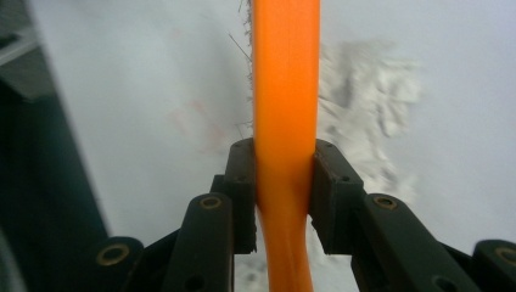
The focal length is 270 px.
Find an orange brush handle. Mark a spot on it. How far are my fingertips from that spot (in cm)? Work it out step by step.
Where the fingertips would meet: at (278, 161), depth ~ 11.2 cm
Orange brush handle: at (285, 20), depth ~ 8.1 cm
Ahead = object depth - fingertip depth = 8.1 - 11.2 = -3.1 cm
Right of the fingertips ~ 0.0 cm
Down from the fingertips ~ -4.5 cm
Total distance = sqrt(ahead**2 + right**2 + down**2) = sqrt((-3.1)**2 + 0.0**2 + (-4.5)**2) = 5.5 cm
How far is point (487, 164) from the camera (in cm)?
19.5
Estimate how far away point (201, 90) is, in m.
0.229
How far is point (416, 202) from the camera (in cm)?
19.3
